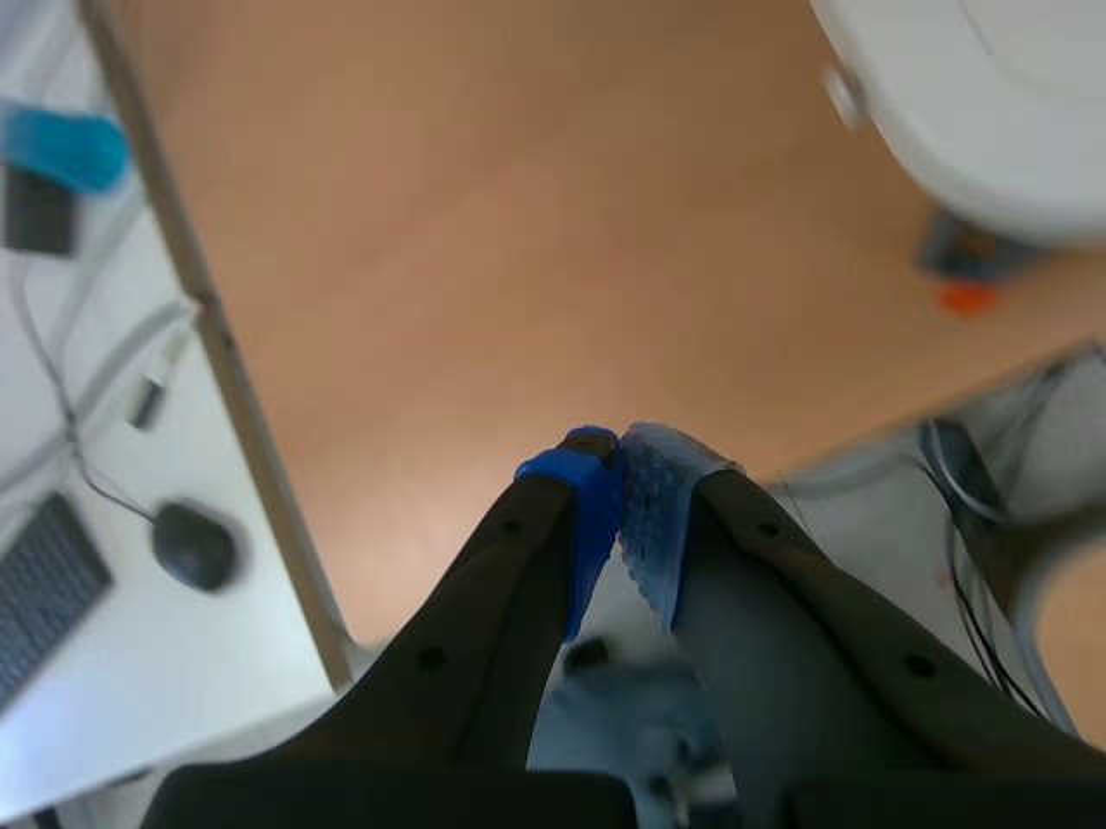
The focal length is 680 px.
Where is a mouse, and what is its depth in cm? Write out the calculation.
Position in the image: (194, 544)
Edges: (176, 577), (208, 518)
Size in pixels = sqrt((208 - 176)^2 + (577 - 518)^2) = 67 px
True size ≈ 5.4 cm
Distance = focal length * true size / size in pixels = 680 * 5.4 / 67 = 54.8 cm
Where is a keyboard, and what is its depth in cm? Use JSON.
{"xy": [56, 574], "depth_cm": 65.7}
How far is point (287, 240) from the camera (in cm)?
53.9
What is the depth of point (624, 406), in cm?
42.9
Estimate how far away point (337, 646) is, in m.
0.55
